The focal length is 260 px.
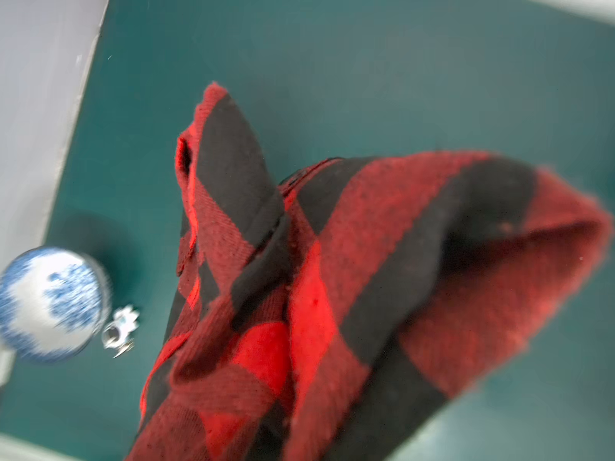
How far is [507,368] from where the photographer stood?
331 mm

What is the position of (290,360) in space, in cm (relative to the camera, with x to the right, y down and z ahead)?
(-0.5, 3.2, 6.9)

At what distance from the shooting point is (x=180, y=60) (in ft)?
1.087

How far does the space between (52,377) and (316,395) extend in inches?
17.77

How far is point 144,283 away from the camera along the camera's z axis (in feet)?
1.076

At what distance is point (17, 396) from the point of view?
1.068ft

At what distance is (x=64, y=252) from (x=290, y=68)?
34.4 centimetres

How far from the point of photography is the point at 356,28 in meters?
0.334

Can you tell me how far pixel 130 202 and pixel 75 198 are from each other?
75 millimetres

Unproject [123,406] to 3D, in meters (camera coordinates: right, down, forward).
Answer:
(-0.237, 0.212, 0.327)

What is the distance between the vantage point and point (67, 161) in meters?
0.328

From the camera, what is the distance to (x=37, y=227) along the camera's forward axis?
329 mm

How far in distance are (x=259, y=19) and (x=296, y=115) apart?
13.2 centimetres

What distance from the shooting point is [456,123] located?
33.3cm

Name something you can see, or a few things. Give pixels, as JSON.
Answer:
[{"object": "shirt", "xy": [330, 279]}]
